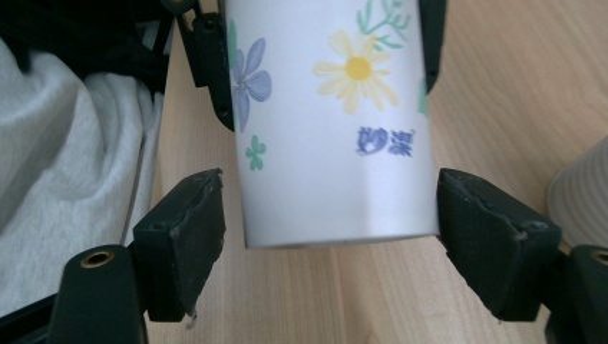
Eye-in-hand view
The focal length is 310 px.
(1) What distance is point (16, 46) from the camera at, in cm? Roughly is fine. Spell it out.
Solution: twenty-two centimetres
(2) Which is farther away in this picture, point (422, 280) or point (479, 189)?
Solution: point (422, 280)
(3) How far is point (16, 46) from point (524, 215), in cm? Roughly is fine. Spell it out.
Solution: thirty-one centimetres
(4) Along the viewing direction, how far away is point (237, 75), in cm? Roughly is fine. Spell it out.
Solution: nine centimetres
